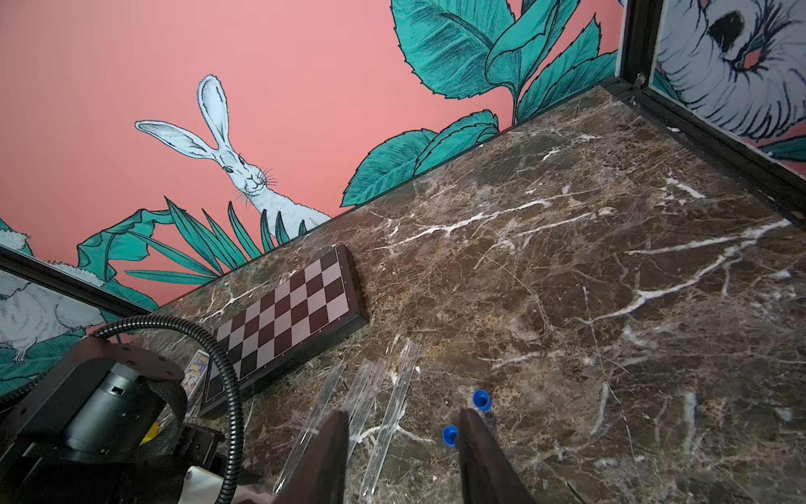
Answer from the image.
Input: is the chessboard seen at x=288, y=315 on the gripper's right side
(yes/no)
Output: no
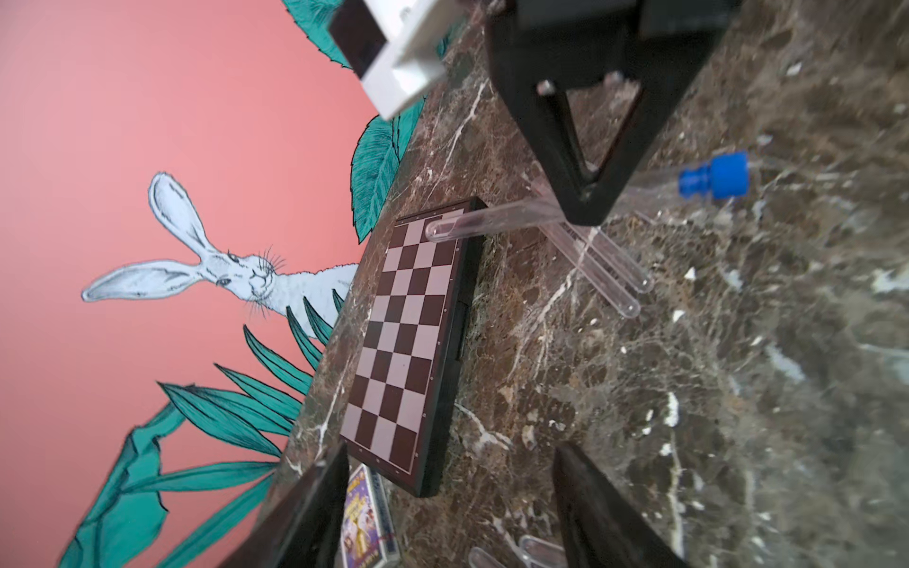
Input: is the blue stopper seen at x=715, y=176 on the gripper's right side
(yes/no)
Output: yes
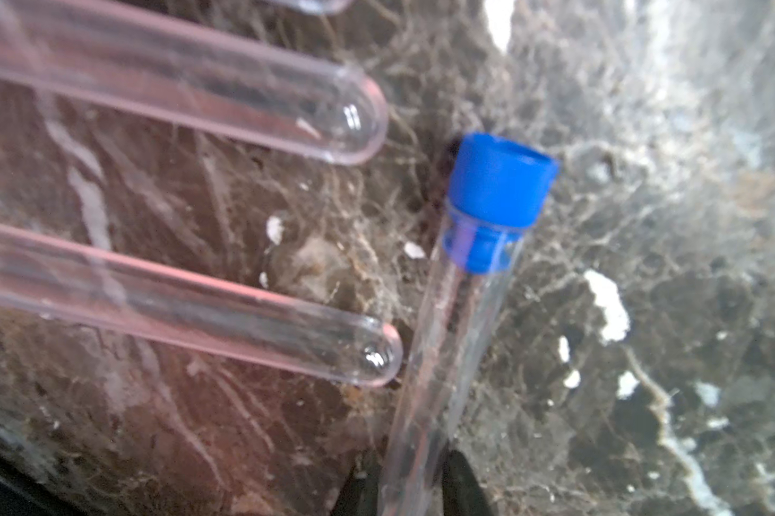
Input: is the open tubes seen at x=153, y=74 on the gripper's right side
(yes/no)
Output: no
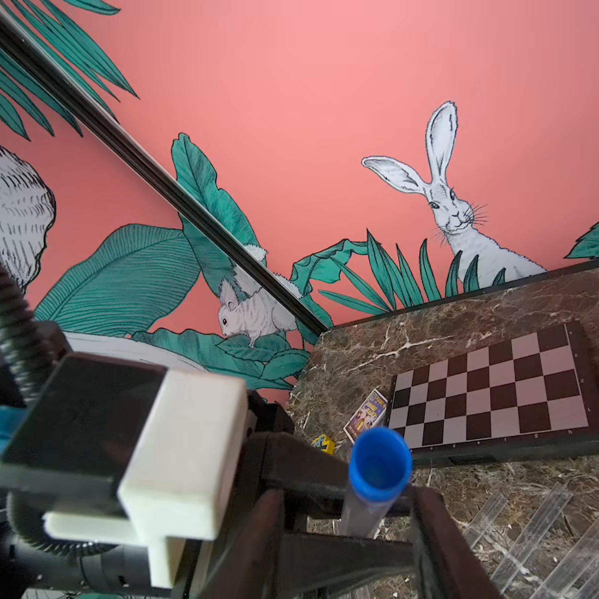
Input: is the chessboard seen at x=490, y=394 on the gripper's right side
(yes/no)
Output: yes
